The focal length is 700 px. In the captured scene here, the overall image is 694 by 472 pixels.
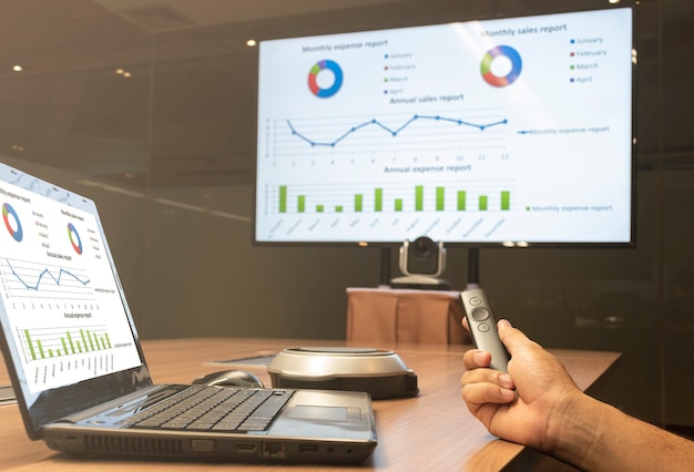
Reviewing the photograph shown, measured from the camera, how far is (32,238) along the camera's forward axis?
0.56 m

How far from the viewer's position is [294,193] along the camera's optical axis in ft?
6.87

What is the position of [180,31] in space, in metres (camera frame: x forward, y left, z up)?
(2.60, 0.62, 0.76)

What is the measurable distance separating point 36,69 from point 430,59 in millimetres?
1130

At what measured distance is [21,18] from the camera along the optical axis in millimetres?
1941

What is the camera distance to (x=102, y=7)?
7.58 feet

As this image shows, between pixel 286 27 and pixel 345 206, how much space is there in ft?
2.80

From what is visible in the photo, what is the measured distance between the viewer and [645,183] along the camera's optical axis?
2.11 meters

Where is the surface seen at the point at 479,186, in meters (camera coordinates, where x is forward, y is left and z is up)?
(1.94, -0.37, 0.14)

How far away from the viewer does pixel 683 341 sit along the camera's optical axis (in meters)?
2.08

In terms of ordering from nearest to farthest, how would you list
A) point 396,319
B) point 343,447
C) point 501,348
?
1. point 343,447
2. point 501,348
3. point 396,319

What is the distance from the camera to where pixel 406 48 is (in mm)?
2053

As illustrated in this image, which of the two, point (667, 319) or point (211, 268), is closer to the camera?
point (667, 319)

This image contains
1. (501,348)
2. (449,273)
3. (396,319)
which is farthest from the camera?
(449,273)

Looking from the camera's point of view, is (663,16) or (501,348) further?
(663,16)

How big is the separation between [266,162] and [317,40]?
15.9 inches

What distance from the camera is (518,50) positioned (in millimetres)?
1964

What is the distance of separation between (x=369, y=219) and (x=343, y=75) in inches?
17.7

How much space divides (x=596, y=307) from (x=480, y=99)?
76 cm

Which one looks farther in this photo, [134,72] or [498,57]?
[134,72]

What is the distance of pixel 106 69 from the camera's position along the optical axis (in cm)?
232

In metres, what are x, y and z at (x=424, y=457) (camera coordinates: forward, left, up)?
(0.52, -0.06, -0.17)

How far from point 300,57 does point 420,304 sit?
0.85 meters
